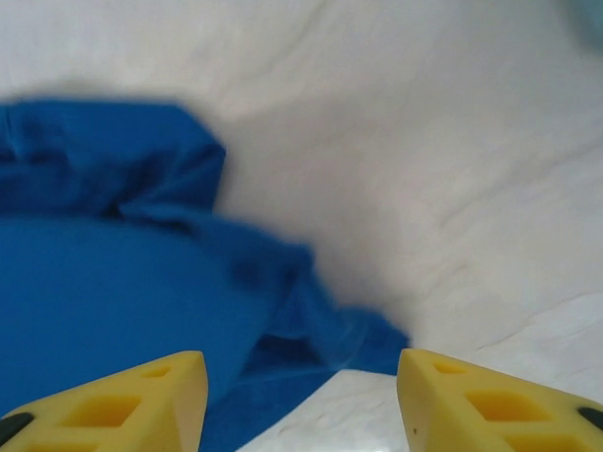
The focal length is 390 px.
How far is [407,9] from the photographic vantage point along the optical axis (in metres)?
0.189

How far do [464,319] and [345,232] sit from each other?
6.9 cm

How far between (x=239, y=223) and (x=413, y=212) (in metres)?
0.086

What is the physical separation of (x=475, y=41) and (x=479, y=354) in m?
0.148

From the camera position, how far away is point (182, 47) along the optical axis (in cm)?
20.9

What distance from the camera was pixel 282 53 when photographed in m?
0.200

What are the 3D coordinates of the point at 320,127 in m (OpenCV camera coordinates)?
(0.009, -0.050, 0.196)

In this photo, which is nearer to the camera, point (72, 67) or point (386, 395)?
point (386, 395)

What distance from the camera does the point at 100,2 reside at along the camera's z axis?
21.8 cm

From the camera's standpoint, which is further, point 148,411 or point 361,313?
point 361,313

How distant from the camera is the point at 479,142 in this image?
0.184m

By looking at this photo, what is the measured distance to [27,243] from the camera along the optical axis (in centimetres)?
20.3

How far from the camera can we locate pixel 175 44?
0.688 ft

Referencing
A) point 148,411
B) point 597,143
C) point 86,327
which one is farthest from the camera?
point 86,327

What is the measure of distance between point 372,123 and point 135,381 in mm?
158

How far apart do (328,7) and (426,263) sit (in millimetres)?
137

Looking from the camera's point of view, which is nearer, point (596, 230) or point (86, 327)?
point (596, 230)

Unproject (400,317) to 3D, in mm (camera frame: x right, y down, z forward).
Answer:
(48, 44, 190)

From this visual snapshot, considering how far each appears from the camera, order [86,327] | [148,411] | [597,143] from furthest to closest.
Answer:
[86,327] > [597,143] > [148,411]

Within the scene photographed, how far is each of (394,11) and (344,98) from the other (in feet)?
0.159

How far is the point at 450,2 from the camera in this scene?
0.609ft

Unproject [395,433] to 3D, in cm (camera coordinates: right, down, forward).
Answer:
(4.6, 10.2, 19.0)

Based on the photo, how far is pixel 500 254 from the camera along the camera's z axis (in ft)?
0.597
